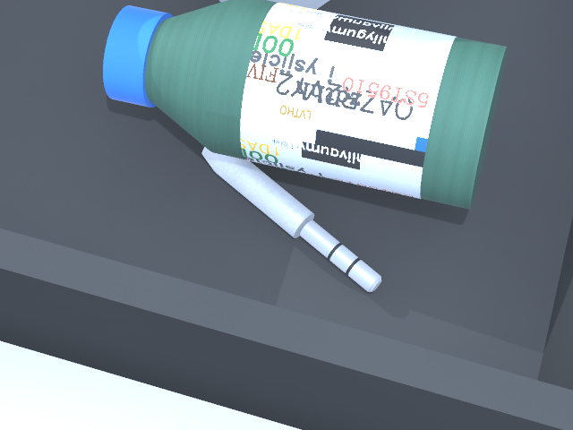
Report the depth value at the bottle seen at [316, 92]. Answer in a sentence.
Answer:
The distance from the camera to the bottle seen at [316, 92] comes out to 32.9 centimetres.
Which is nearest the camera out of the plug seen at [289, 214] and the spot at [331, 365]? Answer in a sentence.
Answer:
Looking at the plug seen at [289, 214] and the spot at [331, 365], the camera sits closer to the spot at [331, 365].
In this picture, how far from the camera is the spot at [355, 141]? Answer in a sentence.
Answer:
The camera is separated from the spot at [355, 141] by 33.1 centimetres.
